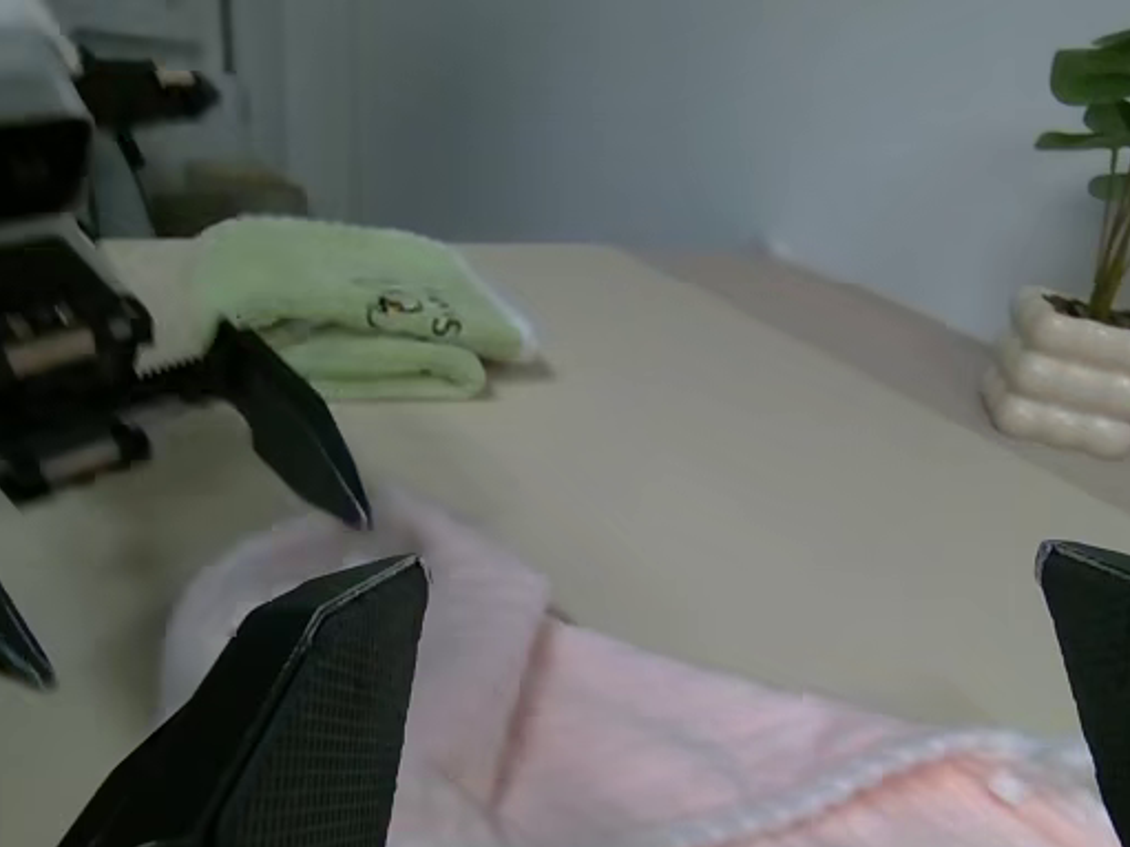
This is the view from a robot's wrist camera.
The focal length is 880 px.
Prompt: How wide does the towel at (379,310) measure? Roughly is fine.
Response: Approximately 0.16 m.

Prompt: Give me the depth of the towel at (379,310). Roughly is fine.
Response: 0.41 m.

